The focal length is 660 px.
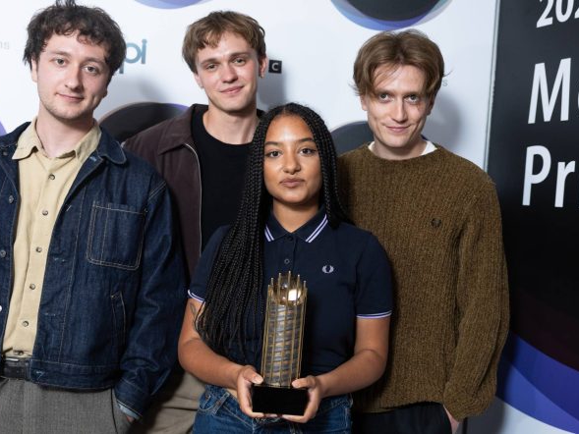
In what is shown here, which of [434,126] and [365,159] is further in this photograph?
[434,126]

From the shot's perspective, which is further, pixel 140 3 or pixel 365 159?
pixel 140 3

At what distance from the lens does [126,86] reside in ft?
8.52

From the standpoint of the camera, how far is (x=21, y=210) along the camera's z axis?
6.16 ft

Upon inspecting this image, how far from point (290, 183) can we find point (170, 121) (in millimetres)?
807

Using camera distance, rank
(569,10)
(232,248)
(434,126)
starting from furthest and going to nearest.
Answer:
(434,126), (569,10), (232,248)

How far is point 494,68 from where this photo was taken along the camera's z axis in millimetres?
2913

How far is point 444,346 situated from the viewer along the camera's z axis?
6.52ft

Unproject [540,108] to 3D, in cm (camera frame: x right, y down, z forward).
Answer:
(98, -42, 260)

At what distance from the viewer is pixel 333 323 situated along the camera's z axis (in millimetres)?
1671

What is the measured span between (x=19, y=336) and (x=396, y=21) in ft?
6.48

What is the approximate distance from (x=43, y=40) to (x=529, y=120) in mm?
1834

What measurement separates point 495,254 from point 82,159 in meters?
1.25

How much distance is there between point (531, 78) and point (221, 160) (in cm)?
132

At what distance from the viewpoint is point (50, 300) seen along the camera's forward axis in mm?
1819

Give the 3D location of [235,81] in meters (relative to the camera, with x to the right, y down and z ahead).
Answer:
(-0.18, -0.46, 2.23)

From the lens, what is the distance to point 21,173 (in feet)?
6.27

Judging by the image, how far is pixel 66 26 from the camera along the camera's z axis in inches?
77.0

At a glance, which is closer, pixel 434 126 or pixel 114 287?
pixel 114 287

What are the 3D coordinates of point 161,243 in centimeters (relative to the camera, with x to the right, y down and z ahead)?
(-38, 8, 197)

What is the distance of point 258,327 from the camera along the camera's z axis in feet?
5.49

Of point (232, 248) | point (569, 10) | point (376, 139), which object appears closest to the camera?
point (232, 248)

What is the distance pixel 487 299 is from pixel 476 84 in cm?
129
